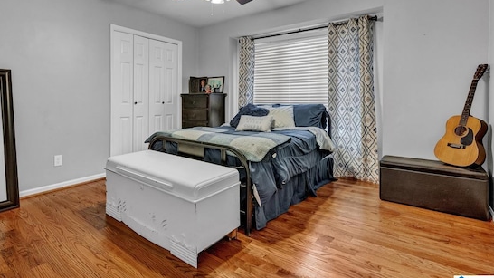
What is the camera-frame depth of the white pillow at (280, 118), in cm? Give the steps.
Opposite edges: (269, 114), (293, 114)
Real span across the line of sight ≈ 32.1 cm
Apparent span = 293 - 269 = 24 px
Focal length ≈ 300 px
Depth = focal length · real span / apparent span = 300 · 32.1 / 24 = 401.2 cm
